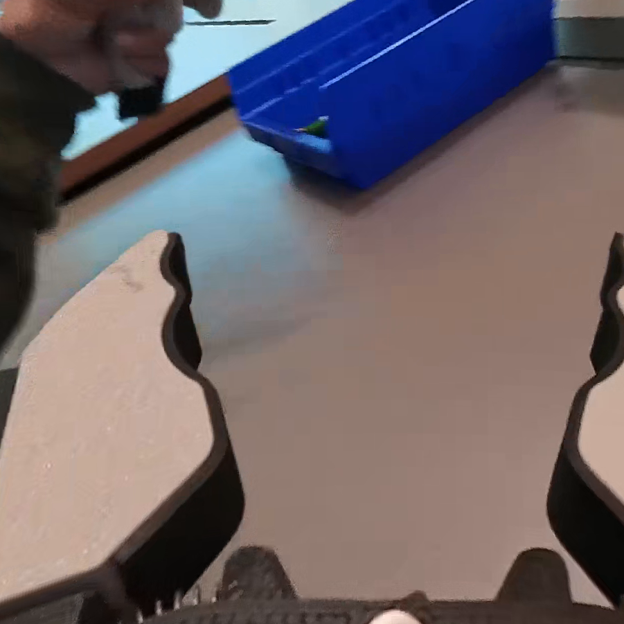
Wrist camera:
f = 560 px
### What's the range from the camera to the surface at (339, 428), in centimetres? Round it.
31 cm

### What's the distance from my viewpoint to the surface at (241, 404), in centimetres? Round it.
36 cm

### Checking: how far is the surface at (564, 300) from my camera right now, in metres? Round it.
0.30 m

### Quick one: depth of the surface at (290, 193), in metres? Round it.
0.55 m

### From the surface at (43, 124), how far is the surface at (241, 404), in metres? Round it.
0.22 m

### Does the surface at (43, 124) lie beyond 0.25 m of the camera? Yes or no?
yes

